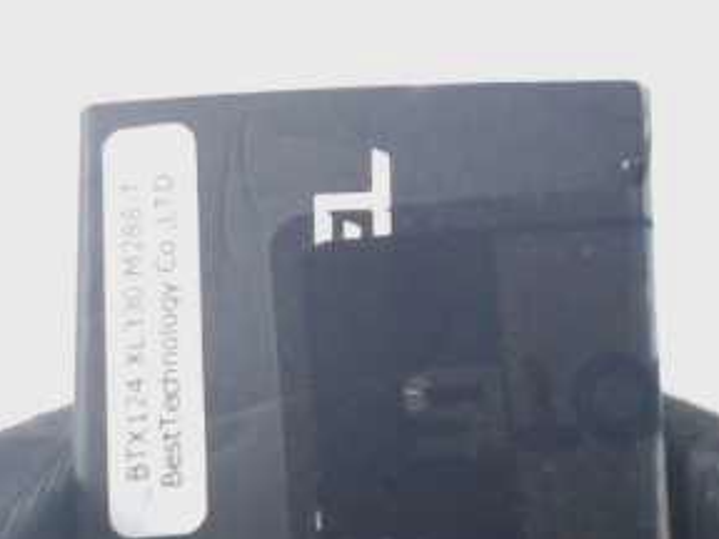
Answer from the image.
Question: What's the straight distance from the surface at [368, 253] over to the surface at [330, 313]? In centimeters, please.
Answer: 0.6 cm

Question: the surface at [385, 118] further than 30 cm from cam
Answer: nope

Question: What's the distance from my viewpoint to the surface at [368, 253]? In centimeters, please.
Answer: 13.0 cm

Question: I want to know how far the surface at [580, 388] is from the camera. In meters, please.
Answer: 0.126 m

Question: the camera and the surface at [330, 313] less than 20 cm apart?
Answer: yep

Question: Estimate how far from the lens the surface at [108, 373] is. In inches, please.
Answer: 5.1 in

